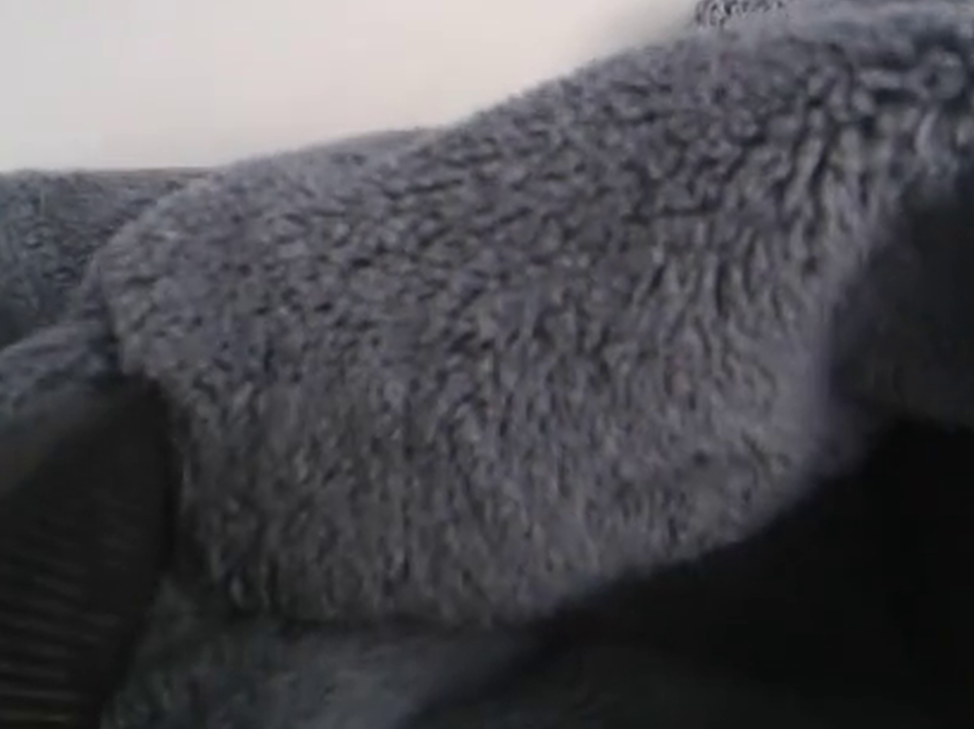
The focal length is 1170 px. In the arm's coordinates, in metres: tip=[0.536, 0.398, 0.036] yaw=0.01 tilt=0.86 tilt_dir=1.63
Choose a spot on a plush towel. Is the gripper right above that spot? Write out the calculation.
Plush towel: pixel (544, 391)
Spot straight below the gripper: (532, 531)
Offset right in the picture ≈ 0.002 m
Offset up in the picture ≈ 0.003 m
Picture right, in the arm's axes = (cos(yaw), sin(yaw)) = (cos(0.01), sin(0.01)) = (1.000, 0.010)
Picture up, in the arm's axes = (-sin(yaw), cos(yaw)) = (-0.010, 1.000)
Move = offset right * picture right + offset up * picture up = 0.002 * (1.000, 0.010) + 0.003 * (-0.010, 1.000) = (0.002, 0.003) m
Target = tip + move = (0.536, 0.398) + (0.002, 0.003) = (0.538, 0.401) m
Distance to move = sqrt(0.002^2 + 0.003^2) = 0.004 m
Lined up (within 0.02 m)? 0.004 < 0.02, so yes
